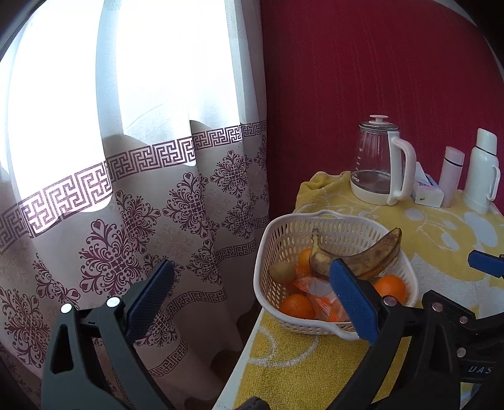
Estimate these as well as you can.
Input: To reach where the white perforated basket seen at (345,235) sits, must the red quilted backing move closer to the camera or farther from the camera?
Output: Closer.
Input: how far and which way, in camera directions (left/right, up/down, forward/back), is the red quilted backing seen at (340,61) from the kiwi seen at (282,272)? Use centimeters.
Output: 39.5 cm to the right, 75.4 cm up, 46.3 cm forward.
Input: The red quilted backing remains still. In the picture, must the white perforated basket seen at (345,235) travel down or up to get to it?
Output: Up.
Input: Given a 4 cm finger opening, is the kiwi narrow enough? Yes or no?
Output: Yes.
